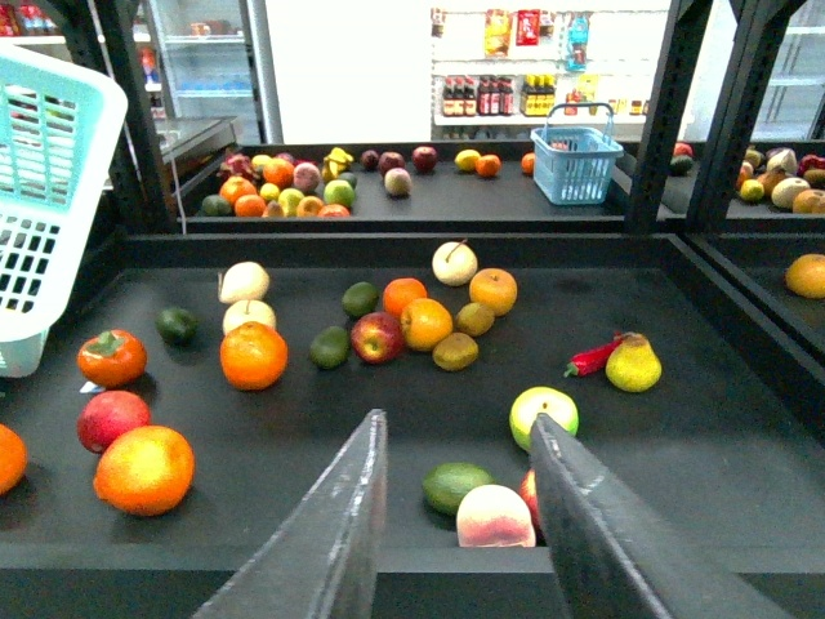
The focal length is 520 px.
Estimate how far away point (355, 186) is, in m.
1.629
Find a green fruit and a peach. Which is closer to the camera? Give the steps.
Green fruit: pixel (458, 485), depth ≈ 55.8 cm
Peach: pixel (493, 515), depth ≈ 49.8 cm
Compare the depths: 49.8 < 55.8
Closer: peach
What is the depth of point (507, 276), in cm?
93.4
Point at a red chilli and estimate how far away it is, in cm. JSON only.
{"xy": [592, 356], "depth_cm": 79.3}
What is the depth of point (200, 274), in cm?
109.2
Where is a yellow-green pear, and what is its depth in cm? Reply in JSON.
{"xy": [632, 364], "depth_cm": 73.8}
